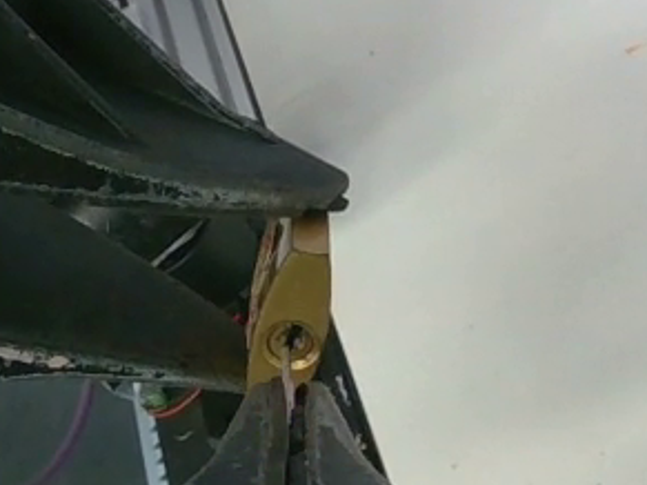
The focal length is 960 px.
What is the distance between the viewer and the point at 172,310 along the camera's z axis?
0.187 meters

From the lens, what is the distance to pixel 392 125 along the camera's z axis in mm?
564

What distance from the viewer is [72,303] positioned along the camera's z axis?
0.586 ft

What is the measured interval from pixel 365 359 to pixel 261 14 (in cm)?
28.6

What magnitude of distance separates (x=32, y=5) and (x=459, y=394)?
1.057ft

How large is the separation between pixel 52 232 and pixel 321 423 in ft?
0.309

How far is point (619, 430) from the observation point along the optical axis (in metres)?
0.416

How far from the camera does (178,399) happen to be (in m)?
0.538

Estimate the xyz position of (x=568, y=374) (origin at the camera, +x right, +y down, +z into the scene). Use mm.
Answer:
(111, 61, 439)

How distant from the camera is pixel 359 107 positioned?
584 millimetres

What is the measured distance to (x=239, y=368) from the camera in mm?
184

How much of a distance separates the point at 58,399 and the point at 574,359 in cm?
32.0

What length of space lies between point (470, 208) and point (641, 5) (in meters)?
0.139

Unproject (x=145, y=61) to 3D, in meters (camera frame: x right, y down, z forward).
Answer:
(-0.034, -0.034, 0.185)

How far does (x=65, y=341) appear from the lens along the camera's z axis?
17.0 cm

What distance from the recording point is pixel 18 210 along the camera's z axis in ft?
0.637

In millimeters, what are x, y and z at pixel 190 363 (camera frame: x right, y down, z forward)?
(-25, 23, 179)

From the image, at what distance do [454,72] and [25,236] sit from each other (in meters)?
0.405
